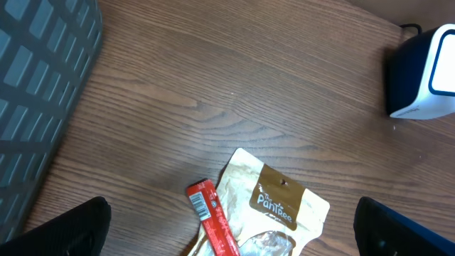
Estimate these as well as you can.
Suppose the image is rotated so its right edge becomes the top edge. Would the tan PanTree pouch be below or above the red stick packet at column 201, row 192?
Above.
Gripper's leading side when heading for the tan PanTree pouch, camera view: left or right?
Right.
